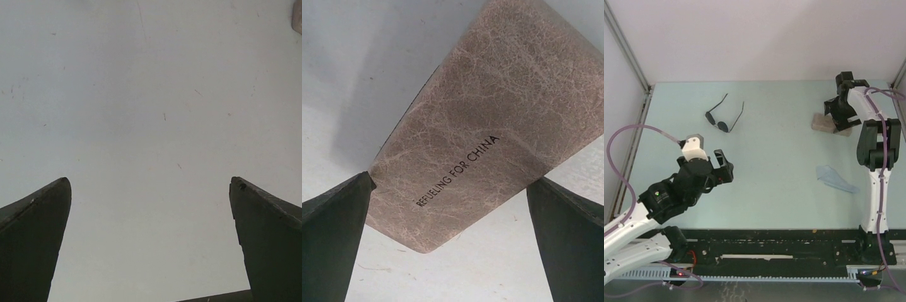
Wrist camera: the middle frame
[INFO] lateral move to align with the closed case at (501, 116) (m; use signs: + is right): 0.021
